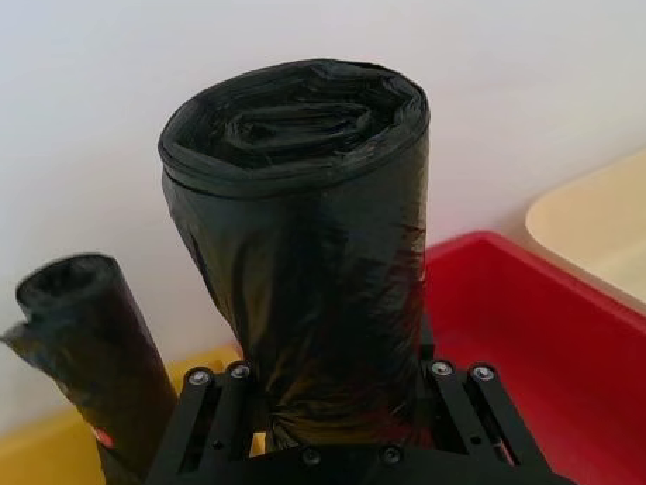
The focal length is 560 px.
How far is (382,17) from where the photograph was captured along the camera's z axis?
0.999 feet

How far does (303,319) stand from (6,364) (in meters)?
0.241

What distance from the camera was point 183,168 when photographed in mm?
97

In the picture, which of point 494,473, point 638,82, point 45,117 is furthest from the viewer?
point 638,82

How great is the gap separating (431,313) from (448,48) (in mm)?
168

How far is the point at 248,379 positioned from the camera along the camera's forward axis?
15.0 cm

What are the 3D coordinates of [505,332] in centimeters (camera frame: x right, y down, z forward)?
(12.4, 6.1, 37.3)

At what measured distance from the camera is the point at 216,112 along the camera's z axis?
12.1cm

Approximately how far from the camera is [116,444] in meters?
0.243

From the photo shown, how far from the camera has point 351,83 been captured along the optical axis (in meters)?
0.123

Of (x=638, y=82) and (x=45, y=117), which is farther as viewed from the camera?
(x=638, y=82)

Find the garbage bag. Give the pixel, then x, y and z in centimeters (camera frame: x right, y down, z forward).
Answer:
(308, 212), at (-0.2, -0.5, 9.4)

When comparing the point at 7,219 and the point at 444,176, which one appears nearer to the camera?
the point at 7,219

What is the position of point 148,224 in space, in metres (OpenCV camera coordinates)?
(-0.087, -0.009, 0.276)

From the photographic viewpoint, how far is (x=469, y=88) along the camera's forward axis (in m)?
0.349

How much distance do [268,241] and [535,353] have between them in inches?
11.80

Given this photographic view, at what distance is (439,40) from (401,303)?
0.827 feet

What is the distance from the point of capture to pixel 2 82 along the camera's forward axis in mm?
228
